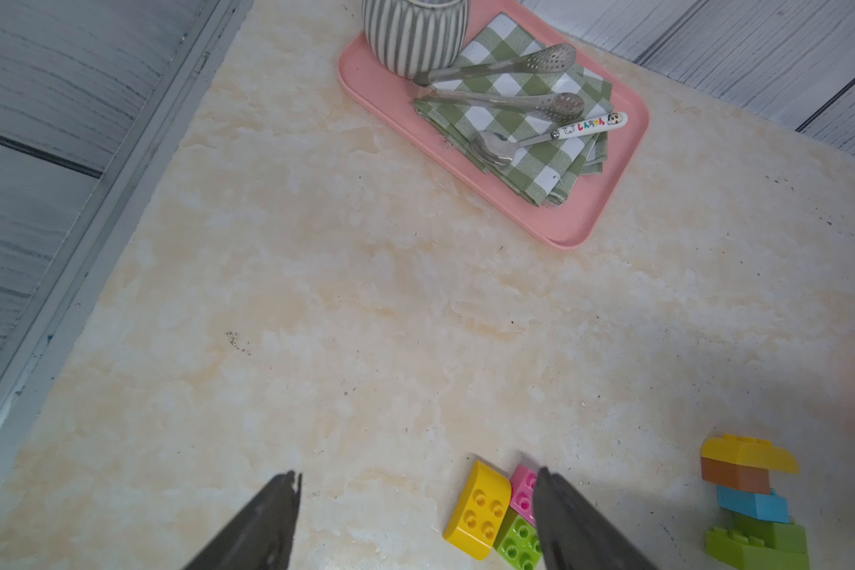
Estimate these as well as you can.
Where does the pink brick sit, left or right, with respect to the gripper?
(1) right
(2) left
1
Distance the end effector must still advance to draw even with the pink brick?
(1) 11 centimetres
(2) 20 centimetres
1
